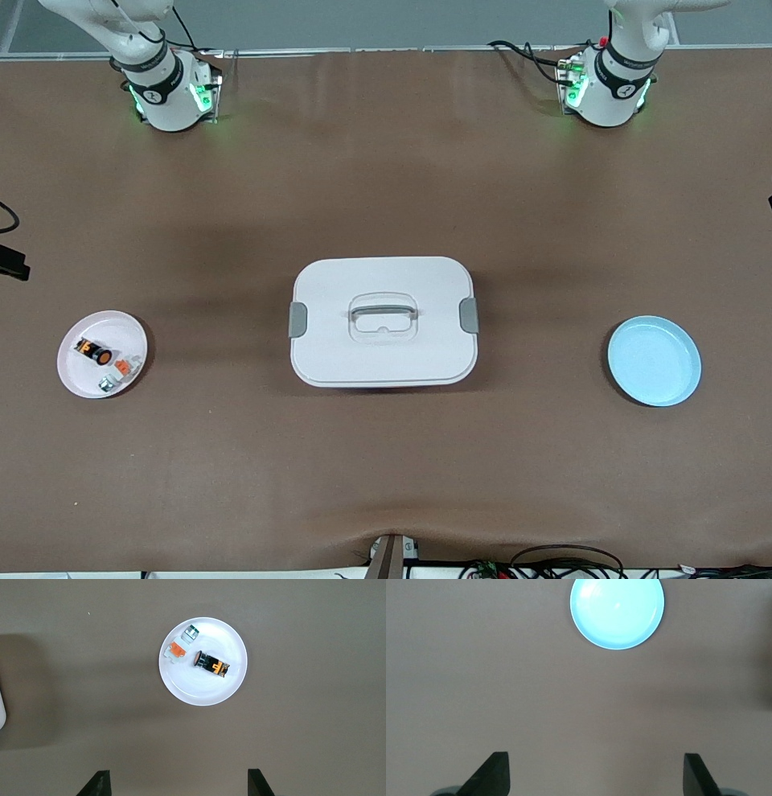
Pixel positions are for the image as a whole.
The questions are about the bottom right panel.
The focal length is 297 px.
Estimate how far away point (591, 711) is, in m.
0.645
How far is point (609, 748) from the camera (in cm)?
65.6
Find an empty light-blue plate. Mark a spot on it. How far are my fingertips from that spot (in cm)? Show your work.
Where the fingertips would meet: at (596, 770), depth ≈ 16.4 cm
Empty light-blue plate: at (617, 600), depth ≈ 60.2 cm
Forward = object depth − fingertip depth = 60.2 − 16.4 = 43.8 cm
Right of the fingertips ≈ 1.6 cm
Down from the fingertips ≈ -17.8 cm
Total distance = √(forward² + right² + down²) = √(43.8² + 1.6² + (-17.8)²) = 47.3 cm
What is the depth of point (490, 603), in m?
0.616
